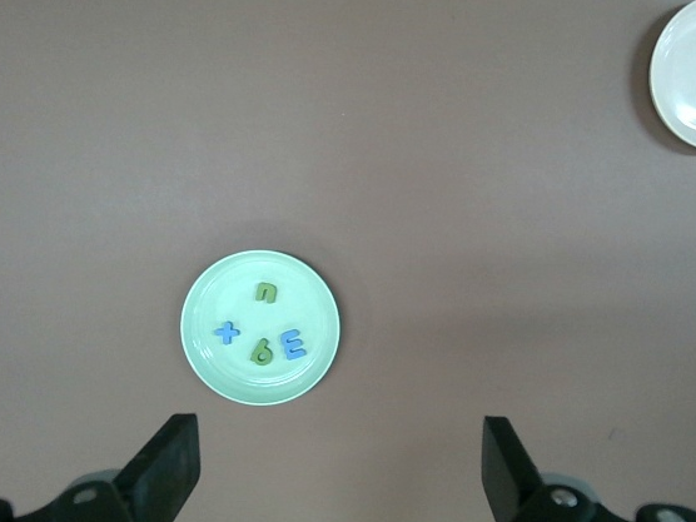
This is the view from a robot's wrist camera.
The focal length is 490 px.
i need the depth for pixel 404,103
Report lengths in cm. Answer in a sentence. The depth is 62.0 cm.
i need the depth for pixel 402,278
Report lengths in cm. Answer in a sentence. The depth is 63.8 cm.
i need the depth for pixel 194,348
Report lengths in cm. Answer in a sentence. The depth is 62.7 cm.
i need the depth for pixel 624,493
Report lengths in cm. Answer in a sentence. The depth is 66.3 cm.
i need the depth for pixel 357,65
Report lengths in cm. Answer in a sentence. The depth is 61.6 cm.
